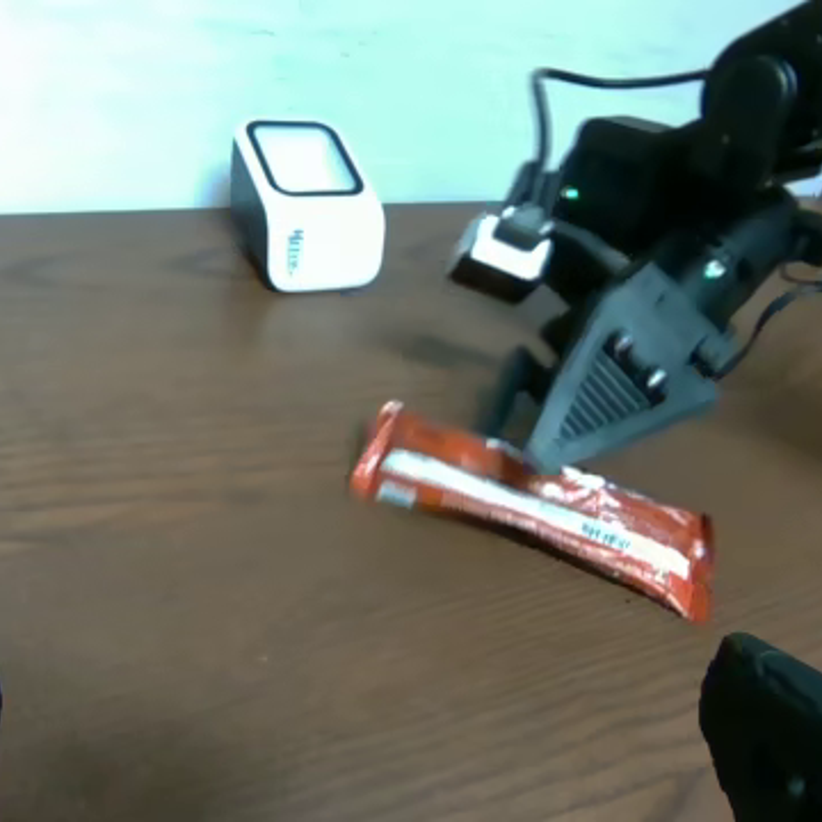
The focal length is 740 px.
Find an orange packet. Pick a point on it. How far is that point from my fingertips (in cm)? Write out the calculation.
Where the fingertips would meet: at (338, 675), depth ≈ 9.5 cm
Orange packet: at (434, 469), depth ≈ 36.7 cm
Ahead = object depth - fingertip depth = 36.7 - 9.5 = 27.2 cm
Right of the fingertips ≈ 4.5 cm
Down from the fingertips ≈ -0.6 cm
Straight-line distance = √(ahead² + right² + down²) = √(27.2² + 4.5² + (-0.6)²) = 27.6 cm
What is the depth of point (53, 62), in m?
0.52
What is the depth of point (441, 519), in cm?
36.3
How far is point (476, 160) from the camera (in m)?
0.71
